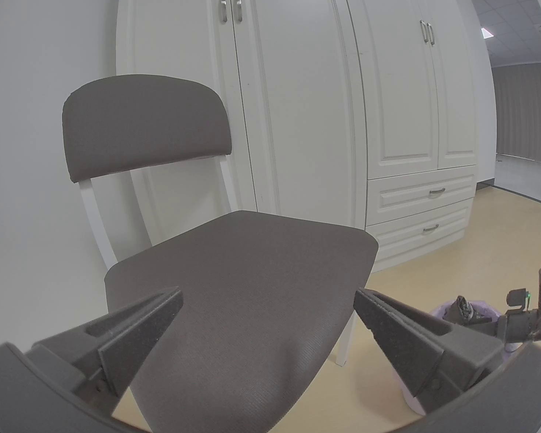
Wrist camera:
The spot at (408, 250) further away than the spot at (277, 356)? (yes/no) yes
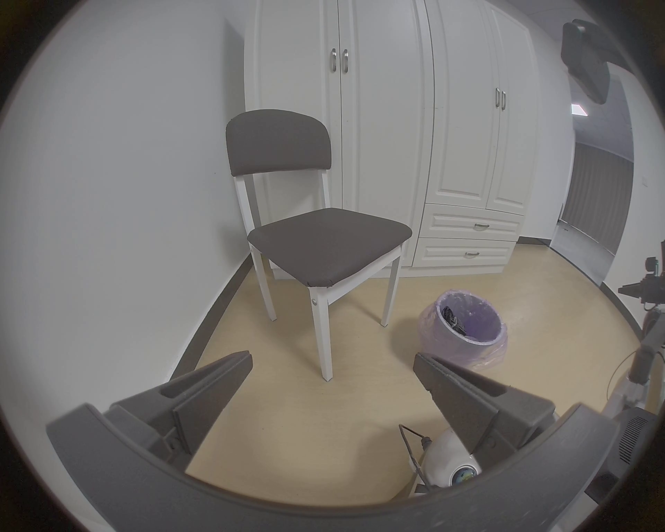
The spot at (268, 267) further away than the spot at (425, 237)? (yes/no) yes
